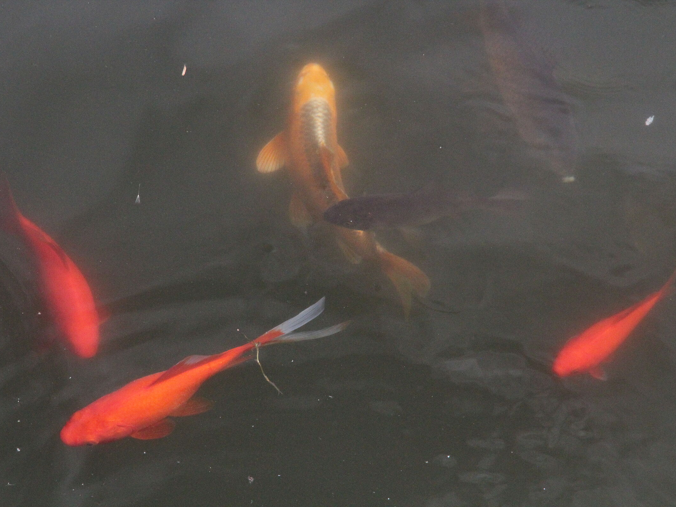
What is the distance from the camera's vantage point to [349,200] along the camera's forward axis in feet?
9.07

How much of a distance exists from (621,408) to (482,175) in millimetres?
1548

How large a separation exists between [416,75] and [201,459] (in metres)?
2.72

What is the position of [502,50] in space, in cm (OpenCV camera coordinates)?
(101, -125, 330)

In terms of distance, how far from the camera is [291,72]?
3541 millimetres

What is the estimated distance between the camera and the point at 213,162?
337 centimetres

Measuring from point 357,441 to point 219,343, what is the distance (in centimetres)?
99

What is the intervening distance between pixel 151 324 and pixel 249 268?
667 mm

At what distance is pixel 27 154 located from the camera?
330cm

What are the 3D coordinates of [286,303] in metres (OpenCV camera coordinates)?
(-0.31, 0.29, 3.15)

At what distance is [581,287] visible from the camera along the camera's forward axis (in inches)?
124

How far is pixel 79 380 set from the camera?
10.00 ft

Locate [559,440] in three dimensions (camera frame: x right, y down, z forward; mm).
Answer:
(1254, 1062, 3047)

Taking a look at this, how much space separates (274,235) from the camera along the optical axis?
3.23 metres

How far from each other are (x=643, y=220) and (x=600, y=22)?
4.30 feet

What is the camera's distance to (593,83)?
3359 millimetres

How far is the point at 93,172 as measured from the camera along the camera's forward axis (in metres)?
3.32

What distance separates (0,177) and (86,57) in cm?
95
